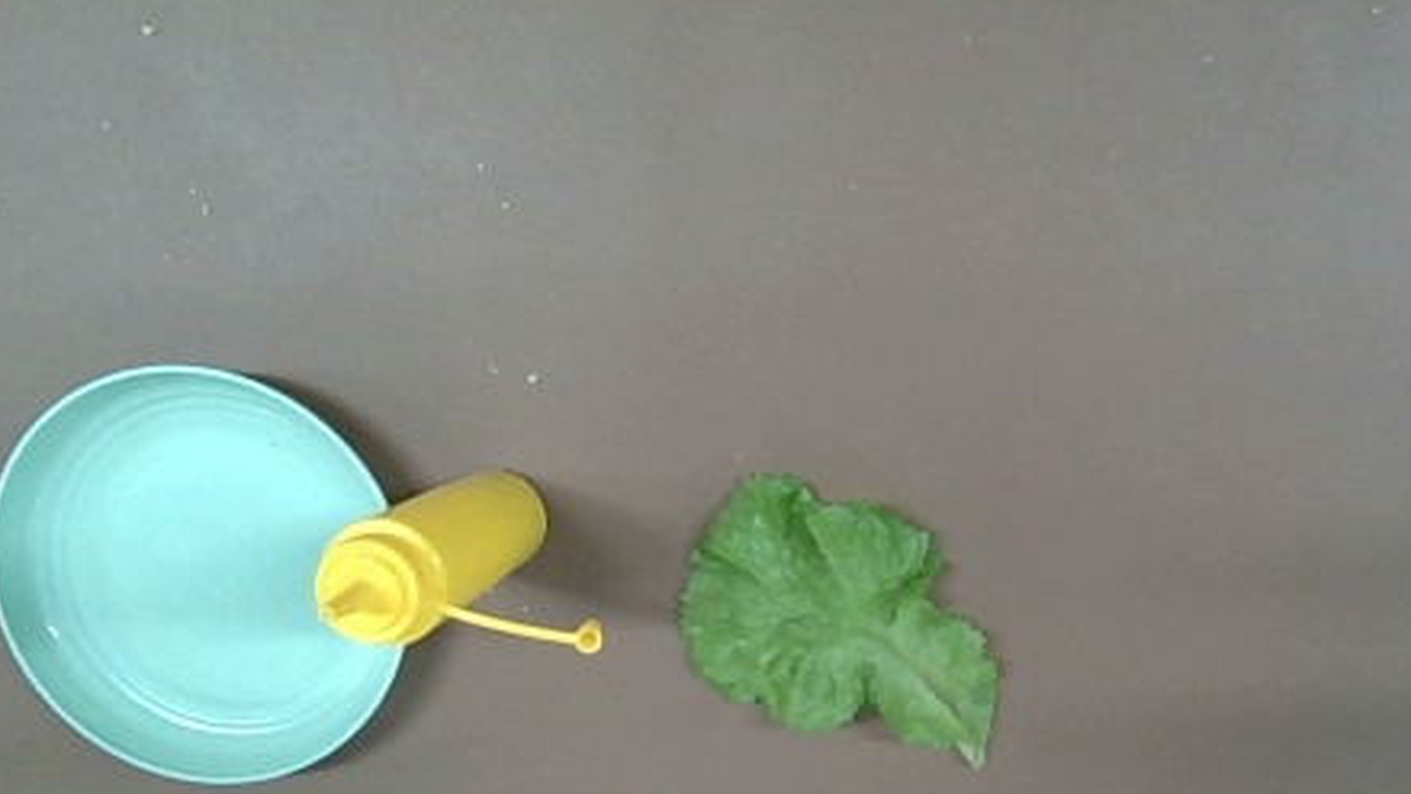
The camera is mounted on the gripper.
Would you mind estimating how wide the green lettuce leaf seen at 814,622 is?
140 mm.
What is the direct line distance between the yellow squeeze bottle seen at 400,573 and the mint-green plate seen at 171,503?
219 mm.
